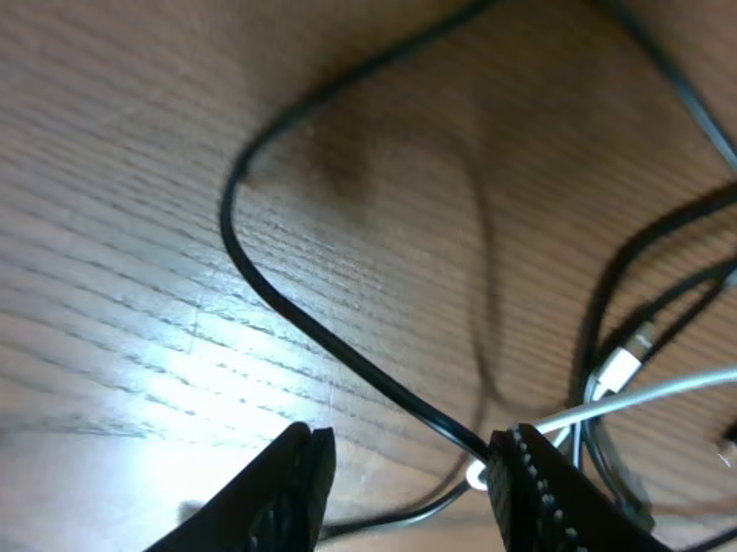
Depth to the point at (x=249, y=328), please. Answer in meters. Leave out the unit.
0.150
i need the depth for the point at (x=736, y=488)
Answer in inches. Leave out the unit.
7.8
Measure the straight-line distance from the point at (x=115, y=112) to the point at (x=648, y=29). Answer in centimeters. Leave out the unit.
14.2
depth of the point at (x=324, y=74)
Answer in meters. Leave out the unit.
0.128
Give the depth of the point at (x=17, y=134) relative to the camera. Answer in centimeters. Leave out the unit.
12.7
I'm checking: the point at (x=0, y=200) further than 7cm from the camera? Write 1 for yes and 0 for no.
1
